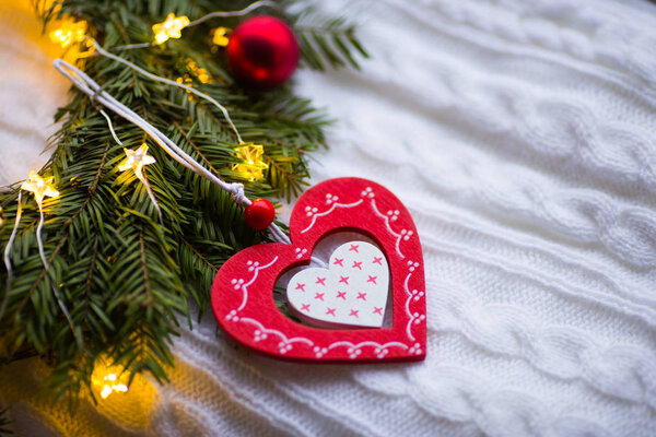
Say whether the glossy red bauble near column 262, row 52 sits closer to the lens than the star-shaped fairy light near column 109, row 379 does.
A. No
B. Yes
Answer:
A
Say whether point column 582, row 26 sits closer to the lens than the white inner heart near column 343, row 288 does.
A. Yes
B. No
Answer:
B
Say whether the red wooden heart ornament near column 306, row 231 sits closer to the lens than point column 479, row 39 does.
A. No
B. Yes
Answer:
B
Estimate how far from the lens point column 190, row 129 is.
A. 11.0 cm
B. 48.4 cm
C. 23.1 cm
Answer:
C
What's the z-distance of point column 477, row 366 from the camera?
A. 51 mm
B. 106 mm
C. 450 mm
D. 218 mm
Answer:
D
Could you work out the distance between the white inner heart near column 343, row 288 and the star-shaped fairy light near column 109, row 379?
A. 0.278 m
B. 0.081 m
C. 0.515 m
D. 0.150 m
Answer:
B
